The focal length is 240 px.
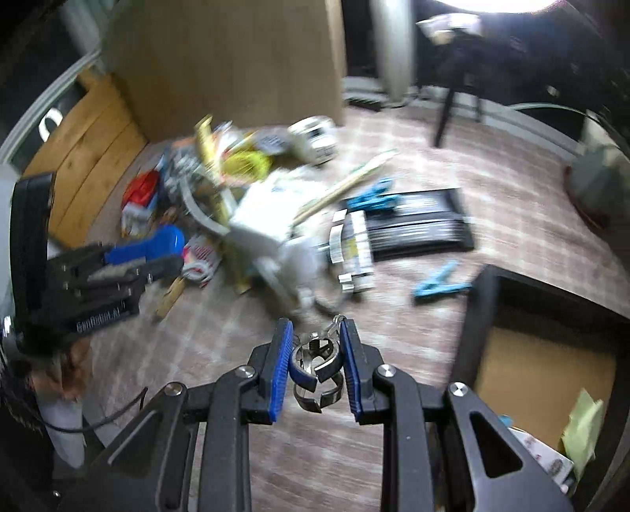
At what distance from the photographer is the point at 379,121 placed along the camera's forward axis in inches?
13.16

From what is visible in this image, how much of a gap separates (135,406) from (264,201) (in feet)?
1.027

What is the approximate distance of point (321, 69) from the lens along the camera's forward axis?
0.275 m

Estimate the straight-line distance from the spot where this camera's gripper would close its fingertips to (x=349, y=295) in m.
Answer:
0.104

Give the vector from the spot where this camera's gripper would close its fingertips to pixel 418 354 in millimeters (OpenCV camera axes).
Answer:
(91, 44, 63)

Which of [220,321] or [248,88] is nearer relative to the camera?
[220,321]

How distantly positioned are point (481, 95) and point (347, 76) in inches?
10.63

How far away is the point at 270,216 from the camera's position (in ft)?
0.745

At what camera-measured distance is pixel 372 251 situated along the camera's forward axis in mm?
235

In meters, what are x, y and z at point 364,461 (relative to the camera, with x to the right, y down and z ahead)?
(0.043, 0.176, 0.159)

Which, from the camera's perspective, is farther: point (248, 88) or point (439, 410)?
point (248, 88)

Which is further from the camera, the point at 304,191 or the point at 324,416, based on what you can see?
the point at 304,191

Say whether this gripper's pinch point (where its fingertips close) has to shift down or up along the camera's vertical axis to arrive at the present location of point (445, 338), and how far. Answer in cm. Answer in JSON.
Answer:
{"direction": "down", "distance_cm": 3.2}

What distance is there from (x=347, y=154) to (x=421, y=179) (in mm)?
108

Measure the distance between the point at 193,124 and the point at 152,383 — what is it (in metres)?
0.490

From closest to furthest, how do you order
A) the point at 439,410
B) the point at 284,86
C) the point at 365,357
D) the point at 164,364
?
the point at 439,410, the point at 365,357, the point at 164,364, the point at 284,86

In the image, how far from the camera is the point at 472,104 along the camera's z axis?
31.0cm

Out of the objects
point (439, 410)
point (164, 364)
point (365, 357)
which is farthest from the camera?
point (164, 364)

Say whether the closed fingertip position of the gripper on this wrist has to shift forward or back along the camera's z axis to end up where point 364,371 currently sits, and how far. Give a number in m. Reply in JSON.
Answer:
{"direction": "back", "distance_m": 0.050}

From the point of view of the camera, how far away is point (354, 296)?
0.227 metres

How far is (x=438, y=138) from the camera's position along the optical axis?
0.927 feet

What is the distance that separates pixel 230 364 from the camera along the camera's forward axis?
220 mm

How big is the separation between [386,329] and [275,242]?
12.9cm

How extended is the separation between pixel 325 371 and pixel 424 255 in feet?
0.583

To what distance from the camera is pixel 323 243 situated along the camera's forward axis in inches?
10.10

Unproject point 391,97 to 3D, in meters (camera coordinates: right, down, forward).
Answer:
(0.139, -0.307, 0.353)

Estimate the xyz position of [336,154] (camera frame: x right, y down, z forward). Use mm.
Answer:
(29, -153, 315)
